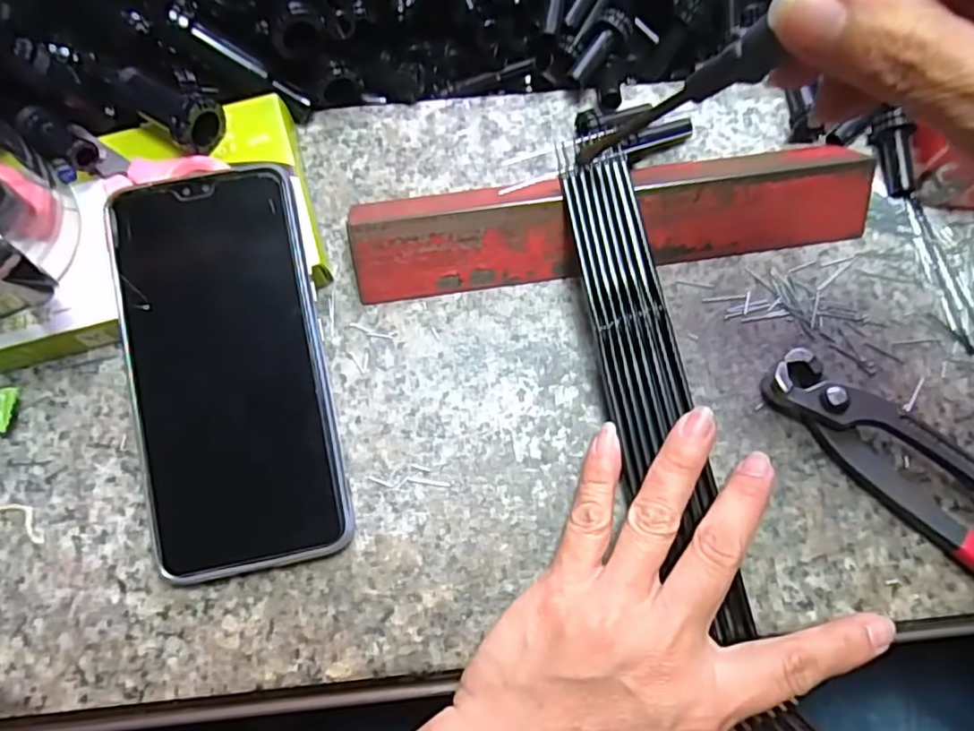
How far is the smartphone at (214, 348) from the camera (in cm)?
25.1
